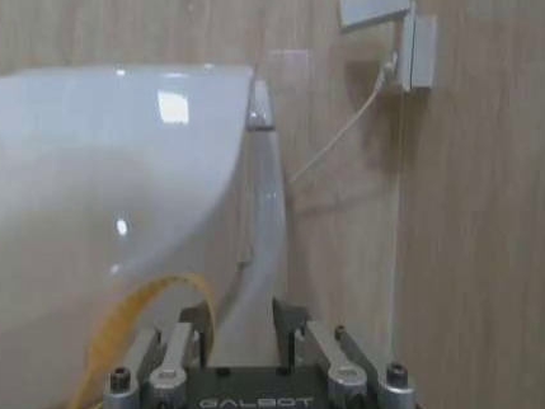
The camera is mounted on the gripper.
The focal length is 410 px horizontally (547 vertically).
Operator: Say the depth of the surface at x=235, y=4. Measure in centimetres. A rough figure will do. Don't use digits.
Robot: Seventy-eight centimetres.
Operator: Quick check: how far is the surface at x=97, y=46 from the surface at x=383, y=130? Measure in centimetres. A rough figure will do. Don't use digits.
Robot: Fifty-six centimetres.
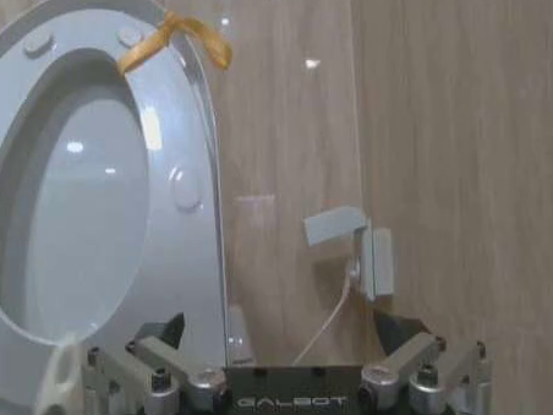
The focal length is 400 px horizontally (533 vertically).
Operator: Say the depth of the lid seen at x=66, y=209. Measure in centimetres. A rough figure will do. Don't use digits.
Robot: Fifty-three centimetres.
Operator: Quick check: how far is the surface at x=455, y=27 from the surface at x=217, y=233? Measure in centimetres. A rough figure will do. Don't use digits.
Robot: Thirty-three centimetres.
